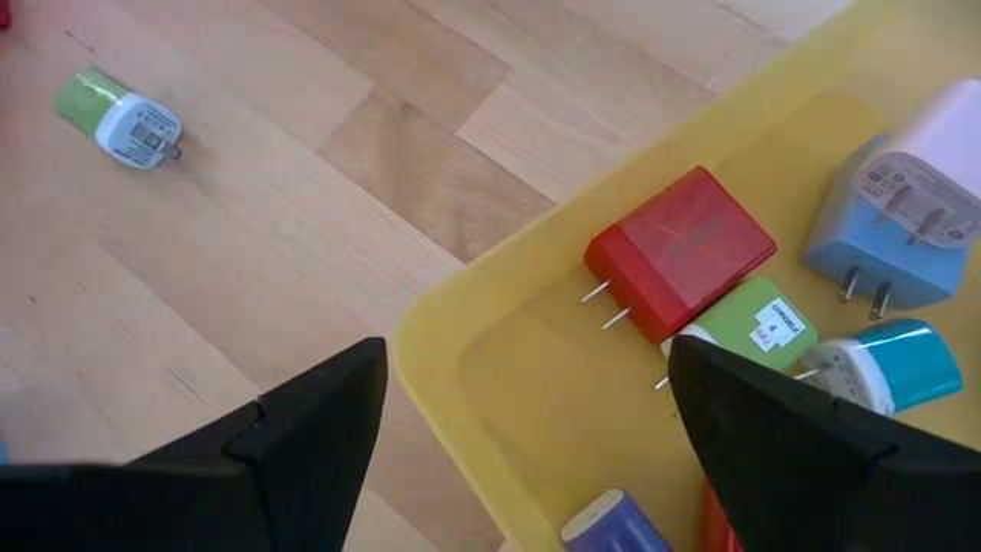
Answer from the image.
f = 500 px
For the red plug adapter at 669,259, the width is 58 mm.
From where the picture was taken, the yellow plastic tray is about 196 mm away.
